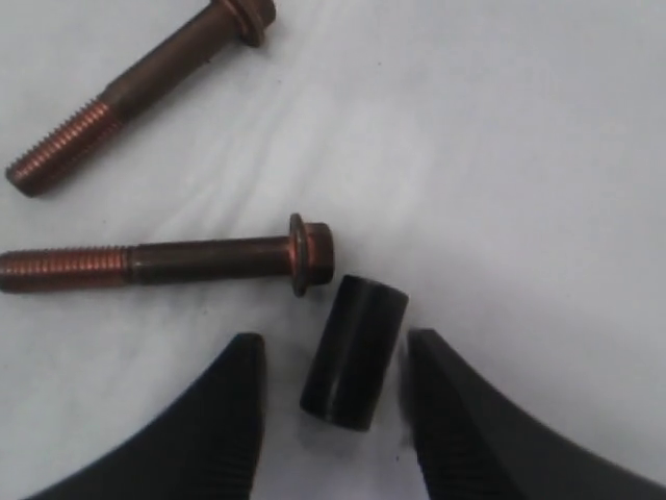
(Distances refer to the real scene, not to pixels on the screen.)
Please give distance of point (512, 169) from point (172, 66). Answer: Around 100 mm, point to point.
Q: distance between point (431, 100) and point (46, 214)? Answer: That's roughly 106 mm.
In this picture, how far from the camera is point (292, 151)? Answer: About 137 mm.
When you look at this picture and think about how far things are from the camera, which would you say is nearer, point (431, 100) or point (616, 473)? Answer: That would be point (616, 473).
